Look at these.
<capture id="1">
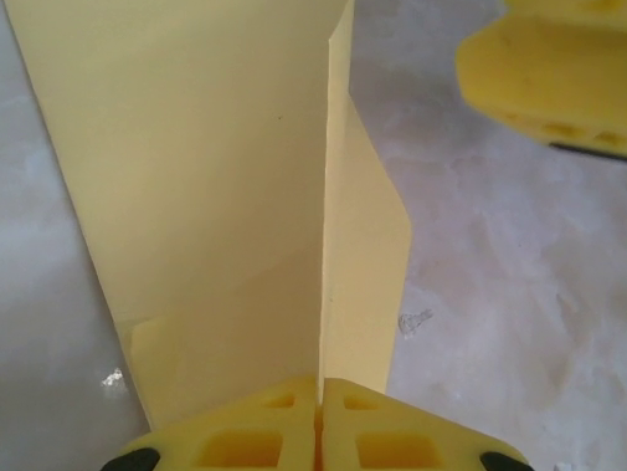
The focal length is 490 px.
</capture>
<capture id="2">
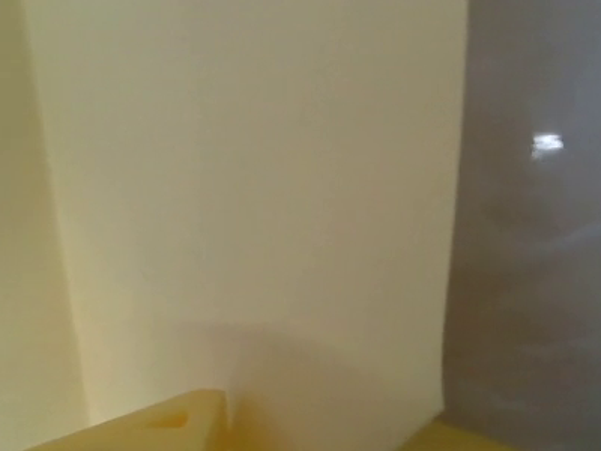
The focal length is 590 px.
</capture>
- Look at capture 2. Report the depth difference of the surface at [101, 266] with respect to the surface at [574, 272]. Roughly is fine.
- Roughly 3 cm
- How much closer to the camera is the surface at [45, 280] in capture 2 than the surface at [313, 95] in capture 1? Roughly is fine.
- 4 cm
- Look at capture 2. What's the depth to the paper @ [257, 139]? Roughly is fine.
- Roughly 9 cm
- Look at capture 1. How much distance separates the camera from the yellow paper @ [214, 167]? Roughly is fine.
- Roughly 13 cm
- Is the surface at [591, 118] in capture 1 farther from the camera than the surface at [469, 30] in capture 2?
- Yes
